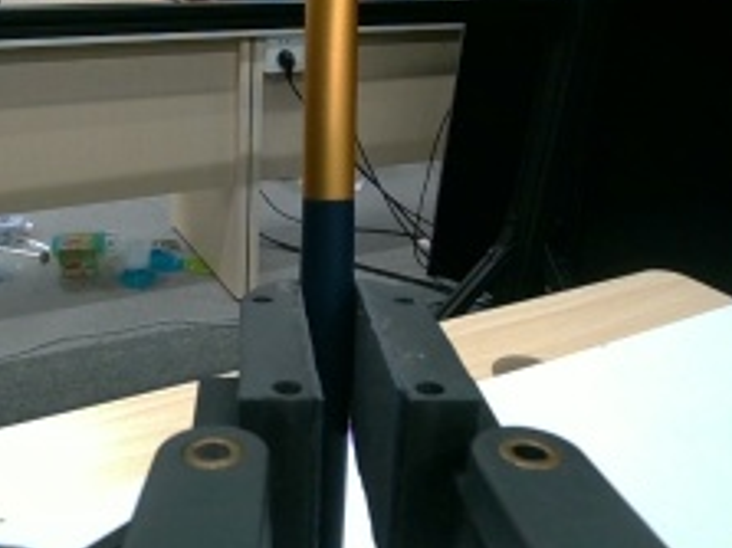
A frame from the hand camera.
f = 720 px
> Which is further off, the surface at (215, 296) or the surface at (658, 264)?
The surface at (215, 296).
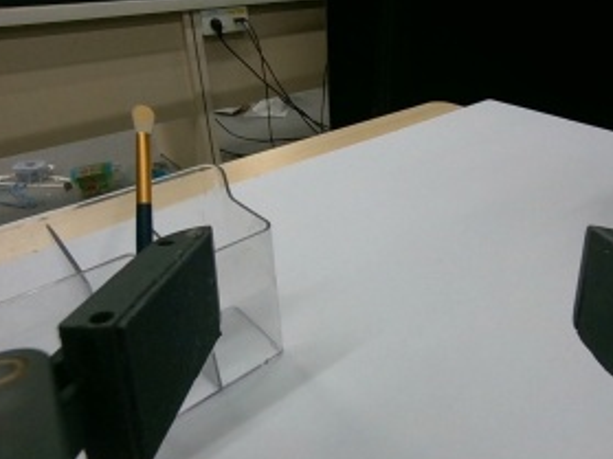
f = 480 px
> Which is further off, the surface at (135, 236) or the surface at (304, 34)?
The surface at (304, 34).
